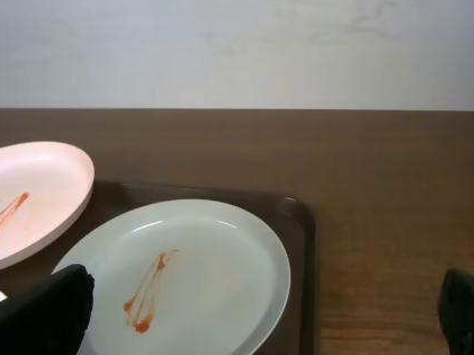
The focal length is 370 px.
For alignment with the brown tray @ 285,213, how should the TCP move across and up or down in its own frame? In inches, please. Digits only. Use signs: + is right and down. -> (0.8, 5.8)
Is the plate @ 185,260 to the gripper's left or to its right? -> left
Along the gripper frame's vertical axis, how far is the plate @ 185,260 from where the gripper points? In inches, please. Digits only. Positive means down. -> 5.9
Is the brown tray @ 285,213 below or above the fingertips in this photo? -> above
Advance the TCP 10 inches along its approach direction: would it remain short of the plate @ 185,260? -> nope
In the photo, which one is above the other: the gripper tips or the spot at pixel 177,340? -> the gripper tips
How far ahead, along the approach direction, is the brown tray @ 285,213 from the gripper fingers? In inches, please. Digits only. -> 9.9
